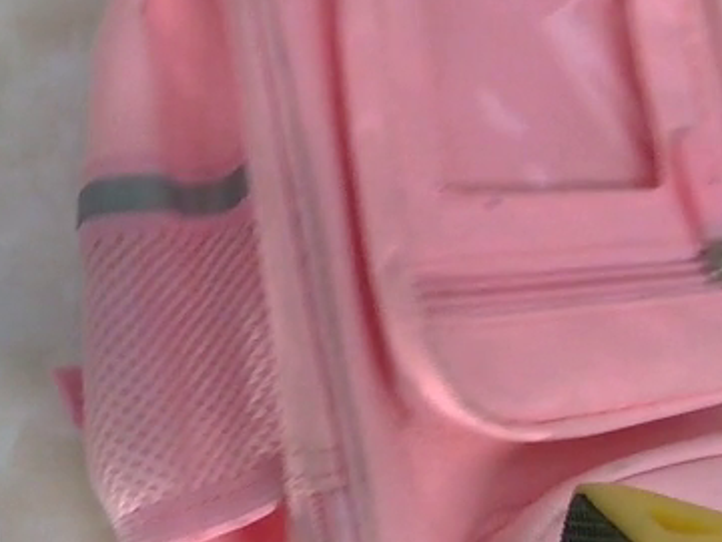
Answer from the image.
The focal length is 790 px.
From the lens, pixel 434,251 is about 18.7cm away.
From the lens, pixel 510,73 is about 21.3cm away.
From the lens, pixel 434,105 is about 19.8cm away.
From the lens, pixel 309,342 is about 17.6cm away.
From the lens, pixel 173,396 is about 17.9cm away.
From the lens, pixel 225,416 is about 18.3cm away.
